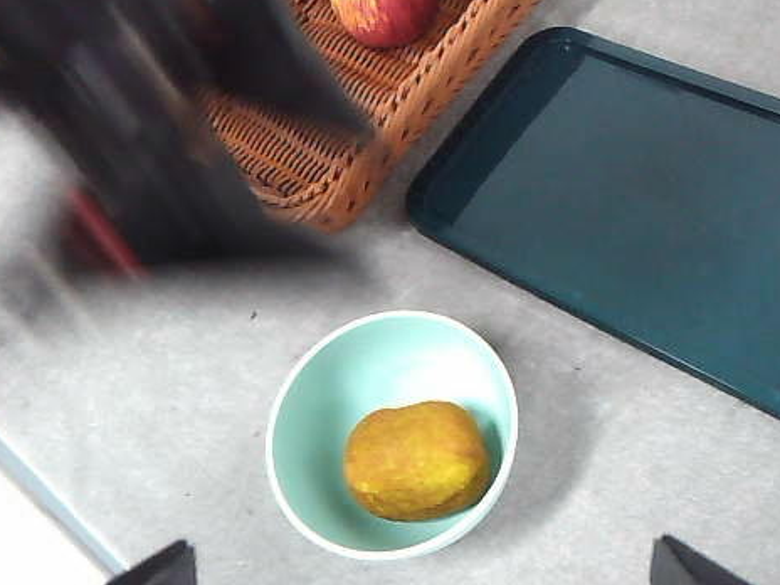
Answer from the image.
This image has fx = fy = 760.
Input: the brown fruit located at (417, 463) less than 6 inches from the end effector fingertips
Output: No.
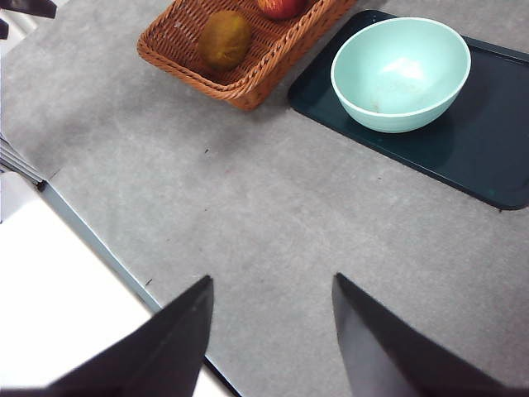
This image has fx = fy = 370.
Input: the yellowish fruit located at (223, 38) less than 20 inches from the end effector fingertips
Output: Yes.
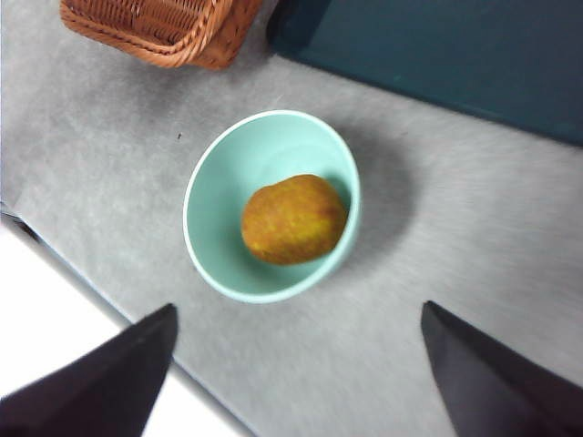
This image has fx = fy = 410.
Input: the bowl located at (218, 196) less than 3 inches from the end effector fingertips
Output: No.
